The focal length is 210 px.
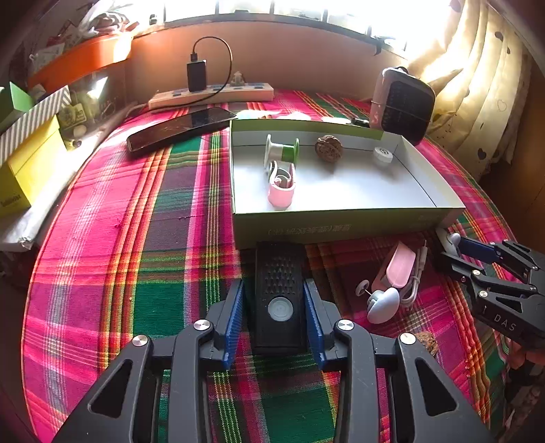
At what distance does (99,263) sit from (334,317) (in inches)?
6.73

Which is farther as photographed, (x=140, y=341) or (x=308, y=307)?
(x=308, y=307)

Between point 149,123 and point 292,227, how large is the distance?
332 mm

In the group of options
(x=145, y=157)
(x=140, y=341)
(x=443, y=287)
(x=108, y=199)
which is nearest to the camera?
(x=140, y=341)

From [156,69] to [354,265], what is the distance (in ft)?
2.04

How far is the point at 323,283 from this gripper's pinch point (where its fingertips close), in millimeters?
35

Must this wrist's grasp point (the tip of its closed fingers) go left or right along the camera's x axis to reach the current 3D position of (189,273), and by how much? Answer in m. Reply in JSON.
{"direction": "left", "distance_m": 0.056}

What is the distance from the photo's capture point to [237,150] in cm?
22.4

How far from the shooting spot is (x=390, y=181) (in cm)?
22.0

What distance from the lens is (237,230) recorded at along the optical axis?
126mm

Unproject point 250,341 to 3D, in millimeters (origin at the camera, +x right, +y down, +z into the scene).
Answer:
(-13, 63, 108)

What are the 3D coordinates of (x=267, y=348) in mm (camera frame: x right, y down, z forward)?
(-2, 58, 94)

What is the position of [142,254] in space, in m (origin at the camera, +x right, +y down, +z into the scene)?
(-0.098, 0.017, 0.136)

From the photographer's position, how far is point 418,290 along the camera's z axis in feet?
0.44

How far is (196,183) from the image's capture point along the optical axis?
0.620 ft

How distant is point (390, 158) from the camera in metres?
0.22

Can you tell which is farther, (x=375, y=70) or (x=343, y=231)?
(x=375, y=70)

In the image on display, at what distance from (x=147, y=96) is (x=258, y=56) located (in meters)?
0.32

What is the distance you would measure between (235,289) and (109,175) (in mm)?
219

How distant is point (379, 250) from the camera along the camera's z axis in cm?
15.7

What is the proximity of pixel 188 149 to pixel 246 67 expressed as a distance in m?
0.38

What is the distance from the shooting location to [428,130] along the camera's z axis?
48.2 centimetres

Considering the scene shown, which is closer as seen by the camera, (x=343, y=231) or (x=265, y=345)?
(x=265, y=345)

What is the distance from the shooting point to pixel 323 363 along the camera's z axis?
65 millimetres

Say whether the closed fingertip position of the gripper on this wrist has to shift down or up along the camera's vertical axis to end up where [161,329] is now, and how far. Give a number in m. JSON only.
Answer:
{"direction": "down", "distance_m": 0.025}

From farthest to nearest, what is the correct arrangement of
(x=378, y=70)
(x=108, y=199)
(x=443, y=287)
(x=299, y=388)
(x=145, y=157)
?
(x=378, y=70)
(x=145, y=157)
(x=108, y=199)
(x=443, y=287)
(x=299, y=388)

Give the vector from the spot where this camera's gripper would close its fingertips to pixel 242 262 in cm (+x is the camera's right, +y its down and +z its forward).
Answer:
(-2.0, -1.4, 1.1)
